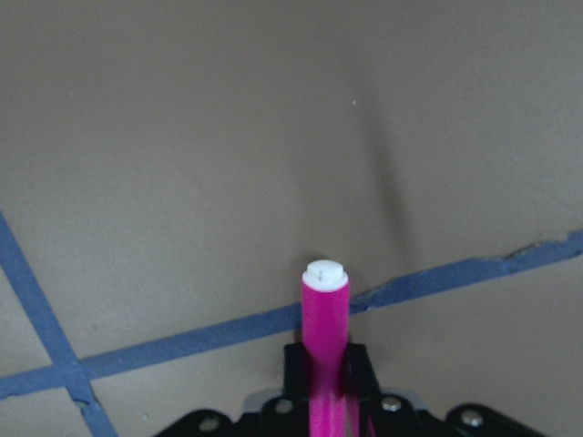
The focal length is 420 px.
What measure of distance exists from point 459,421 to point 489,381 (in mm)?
68

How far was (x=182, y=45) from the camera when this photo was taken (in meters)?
0.128

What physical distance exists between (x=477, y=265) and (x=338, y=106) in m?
0.074

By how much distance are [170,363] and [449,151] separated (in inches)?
5.01

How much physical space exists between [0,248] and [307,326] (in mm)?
112

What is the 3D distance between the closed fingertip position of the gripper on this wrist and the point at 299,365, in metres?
0.025

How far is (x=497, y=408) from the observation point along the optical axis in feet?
0.548

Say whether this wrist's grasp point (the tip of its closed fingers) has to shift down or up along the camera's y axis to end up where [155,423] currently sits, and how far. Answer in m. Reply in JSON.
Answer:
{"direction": "down", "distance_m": 0.026}

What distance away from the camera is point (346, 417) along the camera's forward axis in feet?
0.510

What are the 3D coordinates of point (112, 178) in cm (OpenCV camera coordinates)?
(-6.0, -1.3, 14.1)

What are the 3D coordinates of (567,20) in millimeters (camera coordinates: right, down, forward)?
(81, -59, 124)

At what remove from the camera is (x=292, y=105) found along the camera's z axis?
0.133 metres

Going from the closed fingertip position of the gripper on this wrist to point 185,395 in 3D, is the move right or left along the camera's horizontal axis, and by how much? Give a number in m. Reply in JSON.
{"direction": "left", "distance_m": 0.054}

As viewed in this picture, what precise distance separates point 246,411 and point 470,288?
0.088 meters

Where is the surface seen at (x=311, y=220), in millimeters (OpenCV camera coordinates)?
(6, 1, 144)

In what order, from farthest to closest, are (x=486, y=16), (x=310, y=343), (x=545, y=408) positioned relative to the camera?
1. (x=545, y=408)
2. (x=310, y=343)
3. (x=486, y=16)

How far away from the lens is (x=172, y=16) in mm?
126

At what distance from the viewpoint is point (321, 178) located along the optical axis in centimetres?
14.0

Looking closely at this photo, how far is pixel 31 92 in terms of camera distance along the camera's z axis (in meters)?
0.133

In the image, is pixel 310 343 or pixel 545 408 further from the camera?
pixel 545 408

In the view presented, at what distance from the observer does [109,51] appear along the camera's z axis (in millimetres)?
129

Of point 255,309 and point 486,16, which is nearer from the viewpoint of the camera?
point 486,16

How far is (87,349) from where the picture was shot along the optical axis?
161mm

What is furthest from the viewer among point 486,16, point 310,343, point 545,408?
point 545,408

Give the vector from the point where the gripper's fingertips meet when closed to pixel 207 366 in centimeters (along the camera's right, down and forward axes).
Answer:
(-4.5, -0.1, 0.3)

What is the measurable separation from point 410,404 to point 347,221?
5.9 centimetres
